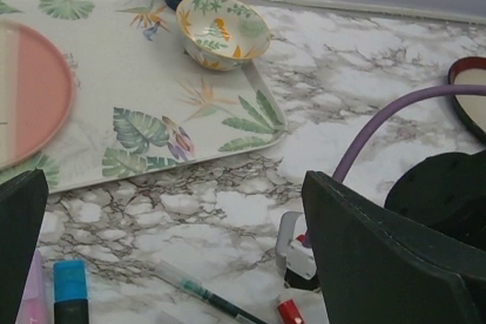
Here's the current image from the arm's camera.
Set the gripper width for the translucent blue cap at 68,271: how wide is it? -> roughly 2.5 cm
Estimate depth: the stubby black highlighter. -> roughly 37.2 cm
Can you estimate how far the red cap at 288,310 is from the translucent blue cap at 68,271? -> roughly 19.7 cm
